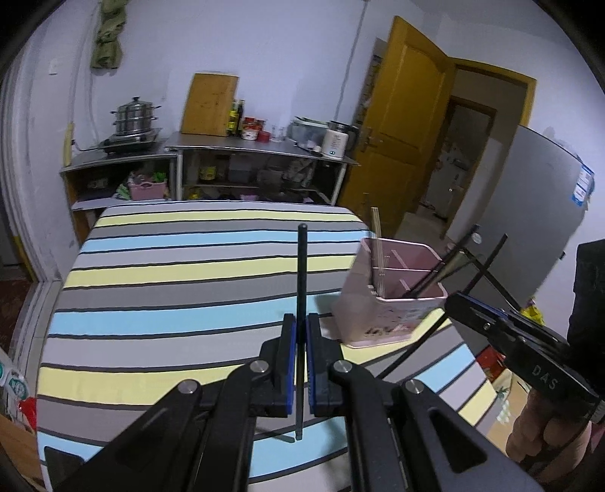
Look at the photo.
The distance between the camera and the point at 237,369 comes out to 7 centimeters.
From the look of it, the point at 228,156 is 137 centimeters from the camera.
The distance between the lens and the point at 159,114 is 109 centimeters.
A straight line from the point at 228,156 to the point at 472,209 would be 275 centimeters long.
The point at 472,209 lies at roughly 226 centimeters from the camera.
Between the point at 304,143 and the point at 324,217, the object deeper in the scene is the point at 304,143.
